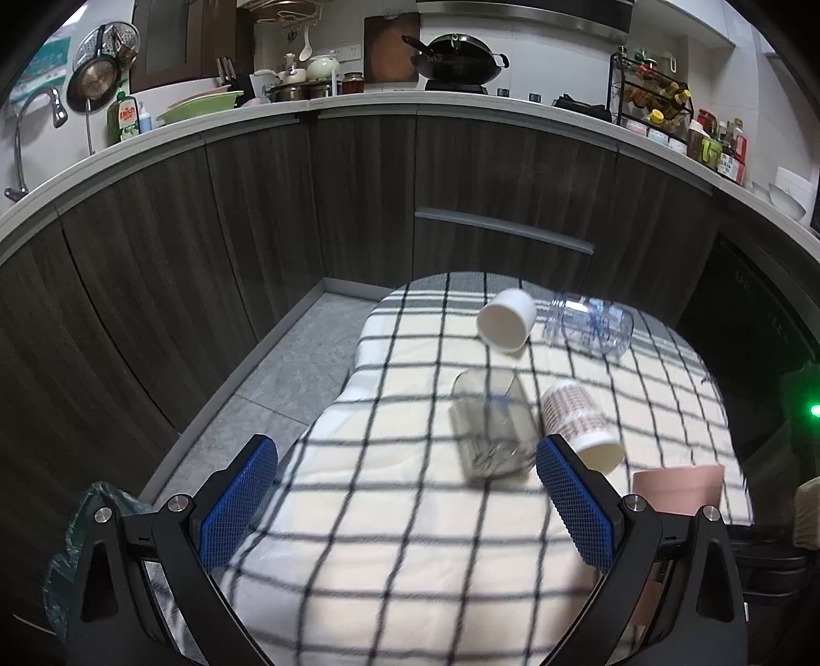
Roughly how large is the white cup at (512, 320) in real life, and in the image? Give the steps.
Actual span ≈ 6.5 cm
Opposite edges: (483, 306), (531, 330)
Apparent span = sqrt((531 - 483)^2 + (330 - 306)^2) = 54 px
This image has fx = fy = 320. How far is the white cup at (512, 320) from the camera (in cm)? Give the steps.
Distance = focal length * actual span / apparent span = 320 * 6.5 / 54 = 38.5 cm
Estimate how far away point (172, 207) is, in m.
0.52
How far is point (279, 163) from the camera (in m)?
0.80
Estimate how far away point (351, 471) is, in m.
0.27
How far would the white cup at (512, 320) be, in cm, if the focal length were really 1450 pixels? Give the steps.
Distance = focal length * actual span / apparent span = 1450 * 6.5 / 54 = 174.5 cm
